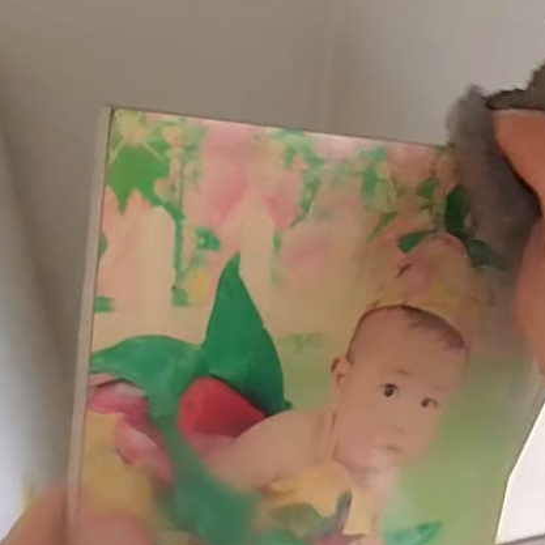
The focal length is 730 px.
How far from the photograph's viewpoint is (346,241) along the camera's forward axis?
0.840 feet

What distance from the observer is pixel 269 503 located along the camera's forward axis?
0.269 metres

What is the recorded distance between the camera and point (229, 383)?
0.248m

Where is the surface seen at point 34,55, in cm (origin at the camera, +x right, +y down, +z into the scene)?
(-30.4, -27.7, 92.5)

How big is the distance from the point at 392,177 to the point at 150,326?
0.331 ft

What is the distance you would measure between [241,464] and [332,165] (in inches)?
4.31

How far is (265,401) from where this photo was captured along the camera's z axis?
25.7cm

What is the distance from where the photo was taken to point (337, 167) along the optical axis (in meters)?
0.247

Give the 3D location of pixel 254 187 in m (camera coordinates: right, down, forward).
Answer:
(-0.006, -0.027, 0.233)

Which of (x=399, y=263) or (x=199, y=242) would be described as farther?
(x=399, y=263)

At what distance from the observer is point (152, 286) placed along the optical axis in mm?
224

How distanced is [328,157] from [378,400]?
9.9 centimetres

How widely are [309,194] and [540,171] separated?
3.24 inches

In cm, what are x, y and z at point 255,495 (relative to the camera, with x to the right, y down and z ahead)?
(-0.6, 8.1, 26.6)

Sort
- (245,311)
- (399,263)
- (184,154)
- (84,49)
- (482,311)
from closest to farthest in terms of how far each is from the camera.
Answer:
(184,154) → (245,311) → (399,263) → (482,311) → (84,49)

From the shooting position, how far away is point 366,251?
26.1 centimetres

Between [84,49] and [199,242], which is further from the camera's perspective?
[84,49]

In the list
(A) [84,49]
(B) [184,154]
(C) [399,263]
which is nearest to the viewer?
(B) [184,154]

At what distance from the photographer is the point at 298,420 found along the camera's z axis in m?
0.266

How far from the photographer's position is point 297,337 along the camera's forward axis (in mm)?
257

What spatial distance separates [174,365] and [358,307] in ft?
0.238

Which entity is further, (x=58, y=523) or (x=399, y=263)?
(x=399, y=263)

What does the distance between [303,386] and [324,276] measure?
41 millimetres
